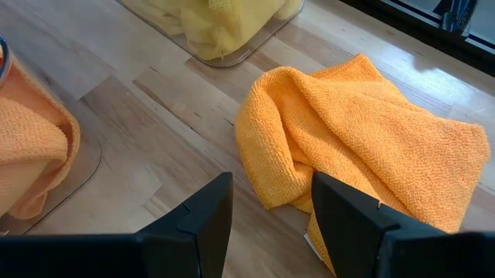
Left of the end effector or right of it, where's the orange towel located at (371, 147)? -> Right.
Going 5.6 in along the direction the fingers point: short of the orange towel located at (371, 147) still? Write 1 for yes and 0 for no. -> 0
